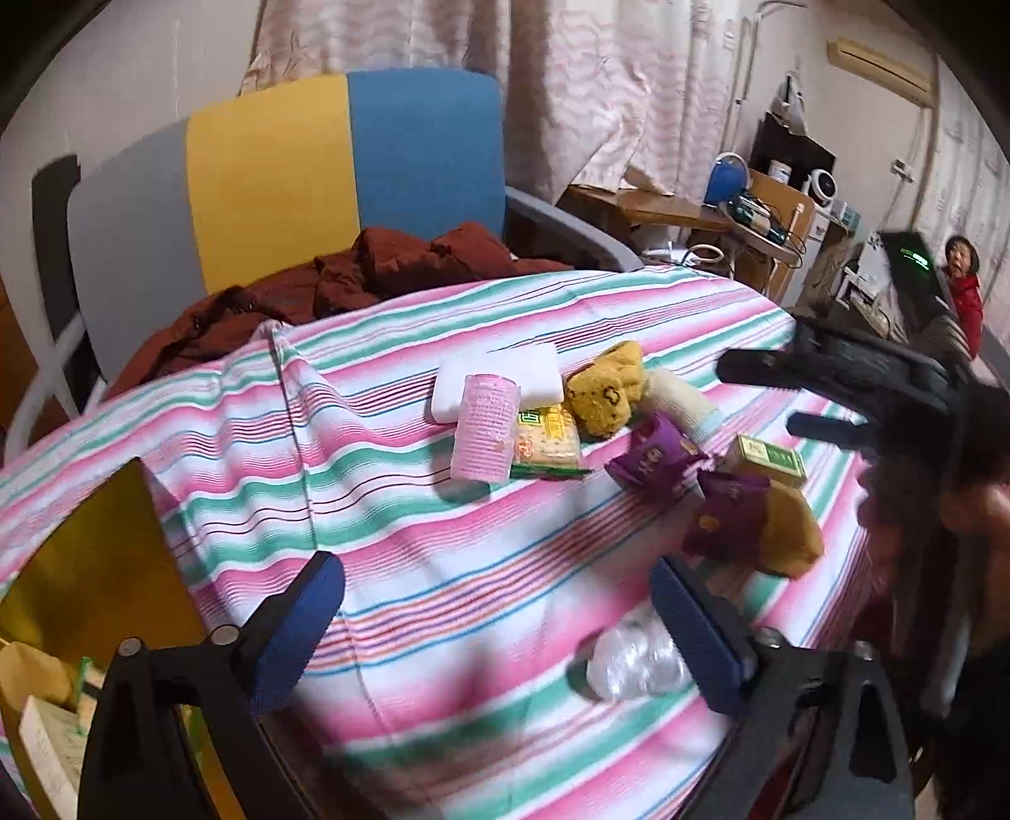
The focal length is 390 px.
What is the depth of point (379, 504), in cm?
22.6
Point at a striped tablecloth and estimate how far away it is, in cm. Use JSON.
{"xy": [442, 537], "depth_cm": 22.3}
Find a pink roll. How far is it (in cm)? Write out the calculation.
Position in the image: (485, 436)
Edges: (478, 482), (494, 375)
Apparent size = √((494 − 478)² + (482 − 375)²) = 108 px
Physical size ≈ 6.5 cm
Distance from the camera = focal length × physical size ÷ apparent size = 390 × 6.5 ÷ 108 = 23.5 cm
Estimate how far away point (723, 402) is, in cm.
34.4
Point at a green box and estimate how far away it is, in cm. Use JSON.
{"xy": [771, 461], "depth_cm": 25.5}
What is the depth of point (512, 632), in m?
0.191
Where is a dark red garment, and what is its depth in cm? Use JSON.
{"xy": [379, 272], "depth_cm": 57.1}
